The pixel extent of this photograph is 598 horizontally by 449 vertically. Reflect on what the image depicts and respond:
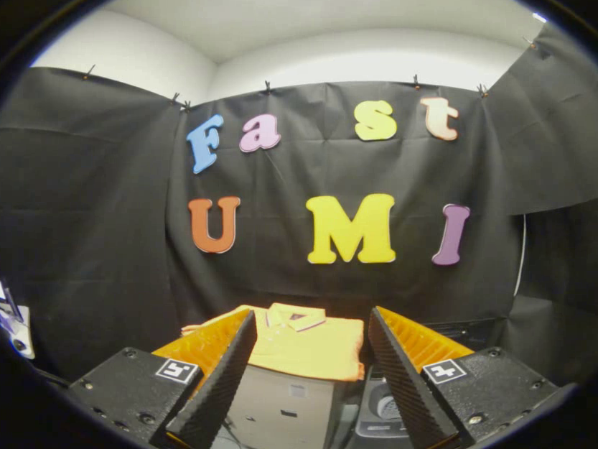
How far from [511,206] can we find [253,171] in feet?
3.963

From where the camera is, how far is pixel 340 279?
990 millimetres

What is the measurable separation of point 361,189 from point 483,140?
653mm

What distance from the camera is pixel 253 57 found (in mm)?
1459

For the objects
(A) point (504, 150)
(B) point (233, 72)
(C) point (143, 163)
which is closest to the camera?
(A) point (504, 150)

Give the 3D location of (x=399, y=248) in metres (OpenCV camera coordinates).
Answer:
(0.417, 0.115, 0.897)

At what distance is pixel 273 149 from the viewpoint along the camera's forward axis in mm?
1073

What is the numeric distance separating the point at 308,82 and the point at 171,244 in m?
1.335

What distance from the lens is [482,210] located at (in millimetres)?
754

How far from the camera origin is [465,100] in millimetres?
732

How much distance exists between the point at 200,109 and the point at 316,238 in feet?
4.057

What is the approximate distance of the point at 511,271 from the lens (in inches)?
25.08

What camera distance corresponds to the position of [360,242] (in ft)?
3.136

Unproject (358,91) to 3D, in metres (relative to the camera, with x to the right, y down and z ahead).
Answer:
(0.275, -0.744, 0.921)

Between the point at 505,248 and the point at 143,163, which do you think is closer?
the point at 505,248

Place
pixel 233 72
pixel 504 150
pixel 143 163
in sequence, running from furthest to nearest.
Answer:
pixel 233 72, pixel 143 163, pixel 504 150

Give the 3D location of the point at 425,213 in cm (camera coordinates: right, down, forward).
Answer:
(51.8, -5.4, 85.1)

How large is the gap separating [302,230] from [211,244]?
53.0 cm

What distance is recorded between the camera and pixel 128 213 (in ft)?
3.248

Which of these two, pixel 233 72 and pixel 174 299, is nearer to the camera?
pixel 174 299

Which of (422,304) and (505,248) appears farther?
(422,304)

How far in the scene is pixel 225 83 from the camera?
153.2 centimetres

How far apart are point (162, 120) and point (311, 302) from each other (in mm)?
1525
